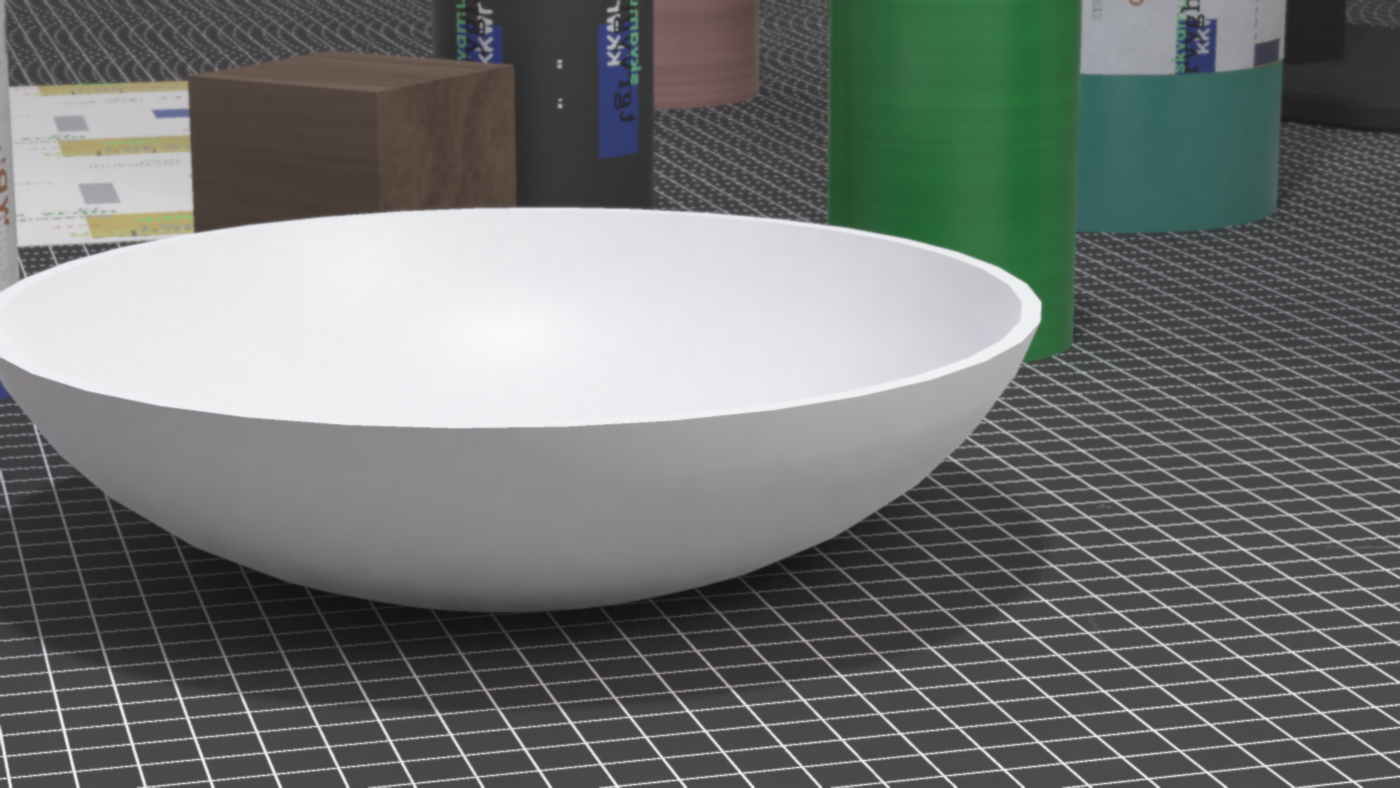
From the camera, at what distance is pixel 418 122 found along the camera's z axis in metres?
0.652

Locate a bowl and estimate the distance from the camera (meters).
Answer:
(512, 357), 0.551 meters

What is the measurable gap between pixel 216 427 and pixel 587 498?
0.051m

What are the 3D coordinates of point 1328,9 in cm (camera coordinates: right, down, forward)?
(21.0, -12.8, 100.8)

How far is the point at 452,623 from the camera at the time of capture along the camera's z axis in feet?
1.481

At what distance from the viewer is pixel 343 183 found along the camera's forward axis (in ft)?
2.124

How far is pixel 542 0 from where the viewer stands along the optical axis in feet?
2.279

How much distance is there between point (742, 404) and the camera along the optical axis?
1.751 feet

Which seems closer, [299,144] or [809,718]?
[809,718]

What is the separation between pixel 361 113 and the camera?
641 millimetres

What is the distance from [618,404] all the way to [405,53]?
595 millimetres

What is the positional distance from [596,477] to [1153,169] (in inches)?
14.88

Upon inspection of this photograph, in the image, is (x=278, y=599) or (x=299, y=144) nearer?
(x=278, y=599)

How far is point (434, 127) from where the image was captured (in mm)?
658

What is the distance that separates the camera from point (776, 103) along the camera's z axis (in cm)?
98.7

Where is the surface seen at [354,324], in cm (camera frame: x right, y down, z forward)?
(-6.3, -1.3, 54.8)

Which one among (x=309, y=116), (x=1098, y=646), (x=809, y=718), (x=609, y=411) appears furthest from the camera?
(x=309, y=116)

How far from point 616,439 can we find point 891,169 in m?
0.218
